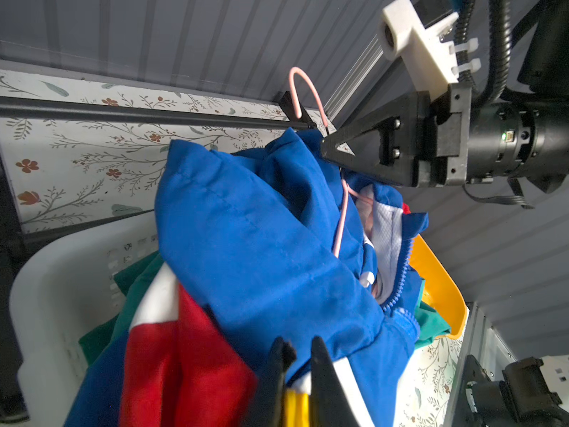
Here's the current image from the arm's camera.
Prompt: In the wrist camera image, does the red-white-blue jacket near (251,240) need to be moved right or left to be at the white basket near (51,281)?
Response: left

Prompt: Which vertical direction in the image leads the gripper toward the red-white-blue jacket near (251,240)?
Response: up

